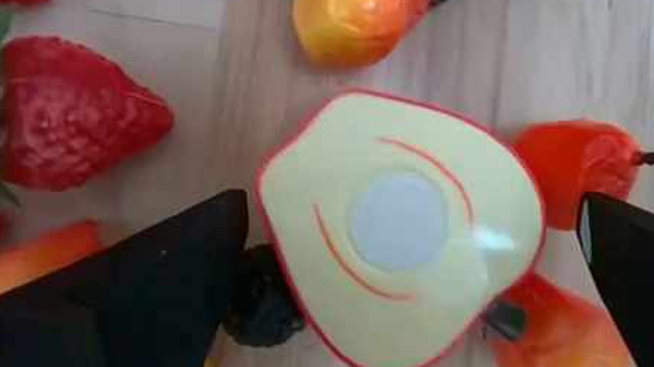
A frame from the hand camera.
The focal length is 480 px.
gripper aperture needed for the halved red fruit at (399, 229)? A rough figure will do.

5cm

